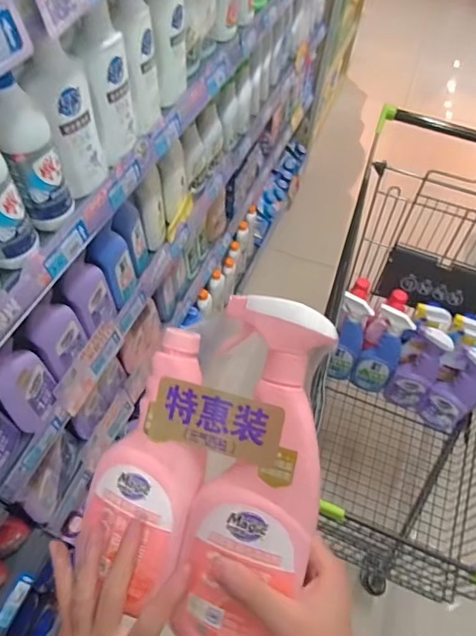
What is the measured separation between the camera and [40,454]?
84.3 cm

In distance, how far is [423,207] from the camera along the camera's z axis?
1.11 metres

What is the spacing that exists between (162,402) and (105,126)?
0.53m

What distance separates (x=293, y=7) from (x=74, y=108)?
50.02 inches

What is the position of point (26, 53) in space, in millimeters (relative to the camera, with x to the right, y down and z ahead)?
(-229, -287, 488)

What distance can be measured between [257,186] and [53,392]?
1245mm

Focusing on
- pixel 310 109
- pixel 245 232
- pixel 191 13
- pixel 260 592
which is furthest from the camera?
pixel 310 109

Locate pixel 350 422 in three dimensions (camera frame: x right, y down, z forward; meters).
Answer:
(0.301, 0.281, 1.207)

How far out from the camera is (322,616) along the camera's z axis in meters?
0.31

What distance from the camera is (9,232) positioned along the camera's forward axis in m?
0.59

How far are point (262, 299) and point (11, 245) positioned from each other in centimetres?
42.7

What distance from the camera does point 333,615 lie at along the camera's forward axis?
1.038ft

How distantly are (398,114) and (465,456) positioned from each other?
87.6cm

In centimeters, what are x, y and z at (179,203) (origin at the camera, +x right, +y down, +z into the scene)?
(-14.4, -28.3, 110.8)

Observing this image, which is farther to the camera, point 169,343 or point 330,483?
point 330,483

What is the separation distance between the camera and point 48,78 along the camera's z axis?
23.09 inches

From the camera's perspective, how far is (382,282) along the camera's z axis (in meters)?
1.23

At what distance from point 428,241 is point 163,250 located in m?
0.67

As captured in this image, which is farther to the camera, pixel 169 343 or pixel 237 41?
pixel 237 41

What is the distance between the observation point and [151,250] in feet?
3.54

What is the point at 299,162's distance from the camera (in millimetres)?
2355

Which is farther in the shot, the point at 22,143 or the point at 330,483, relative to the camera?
the point at 330,483

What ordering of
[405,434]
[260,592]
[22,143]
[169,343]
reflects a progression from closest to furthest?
[260,592] → [169,343] → [22,143] → [405,434]
